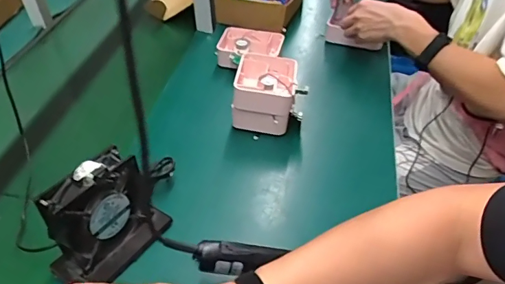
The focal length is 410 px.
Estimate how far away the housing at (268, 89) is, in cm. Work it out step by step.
Opposite edges: (265, 55), (265, 134)
Actual span ≈ 13.9 cm
Span in pixels = 134 − 55 = 79 px
Depth = focal length × actual span ÷ span in pixels = 410 × 13.9 ÷ 79 = 72.1 cm
